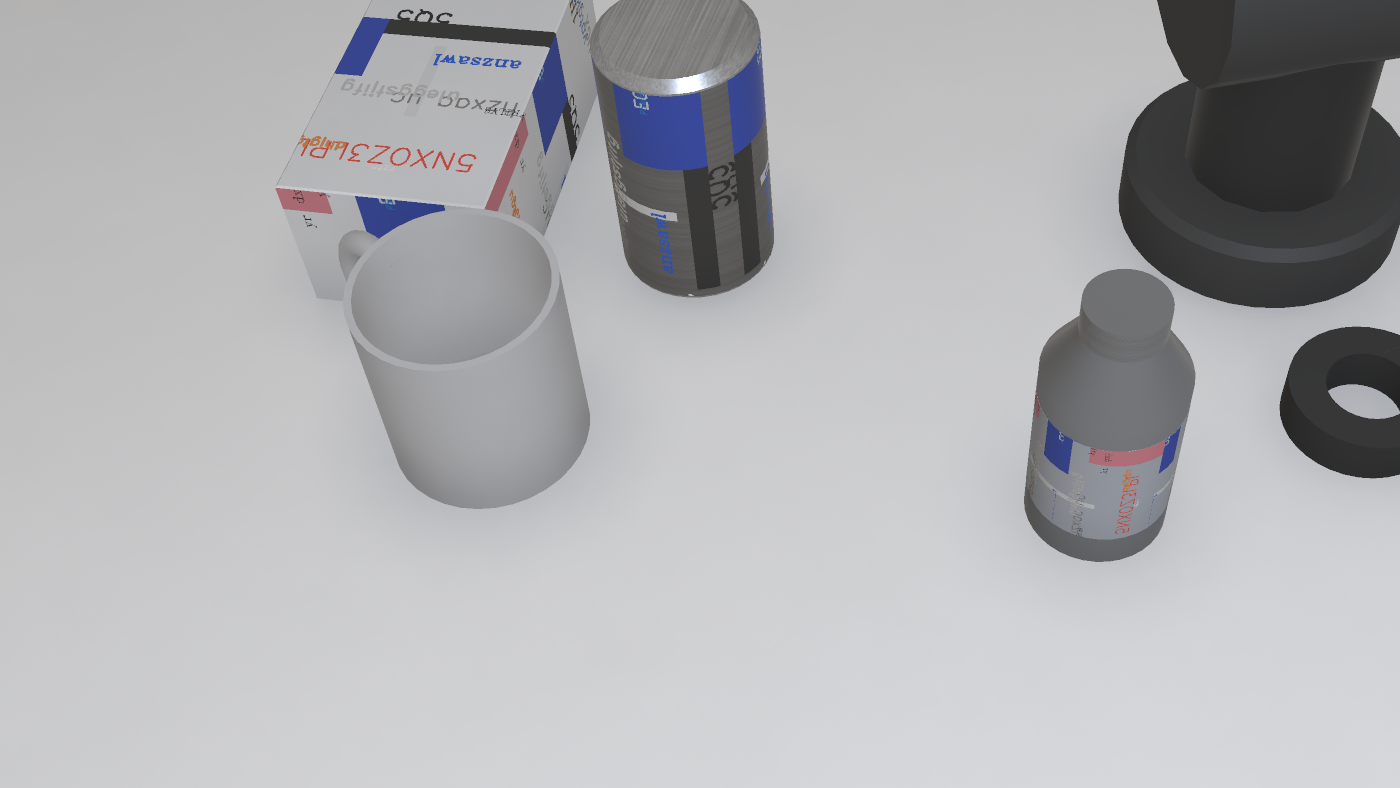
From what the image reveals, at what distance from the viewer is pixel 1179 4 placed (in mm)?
654

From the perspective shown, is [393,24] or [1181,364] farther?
[393,24]

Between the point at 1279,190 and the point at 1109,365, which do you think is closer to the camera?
the point at 1109,365

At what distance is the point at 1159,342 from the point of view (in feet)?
1.857

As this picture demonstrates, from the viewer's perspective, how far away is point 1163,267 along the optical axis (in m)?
0.719

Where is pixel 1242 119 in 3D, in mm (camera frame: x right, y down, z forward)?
(210, -106, 668)

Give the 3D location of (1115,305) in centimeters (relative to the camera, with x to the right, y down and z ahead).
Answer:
(13.7, -2.9, 56.8)

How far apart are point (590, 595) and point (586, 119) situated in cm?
26.2

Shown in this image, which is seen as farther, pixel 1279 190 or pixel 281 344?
pixel 281 344

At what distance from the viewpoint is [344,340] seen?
74.2cm

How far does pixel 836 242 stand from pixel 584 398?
0.141 metres

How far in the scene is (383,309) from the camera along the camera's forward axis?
673 mm

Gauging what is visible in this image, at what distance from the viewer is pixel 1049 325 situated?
71.5 cm

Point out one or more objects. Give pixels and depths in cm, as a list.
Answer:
- can [686, 141]: 66.5 cm

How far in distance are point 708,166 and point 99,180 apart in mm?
321

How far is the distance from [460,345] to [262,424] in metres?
0.088

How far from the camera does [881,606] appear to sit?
637 millimetres

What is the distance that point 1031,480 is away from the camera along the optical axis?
63.7 centimetres
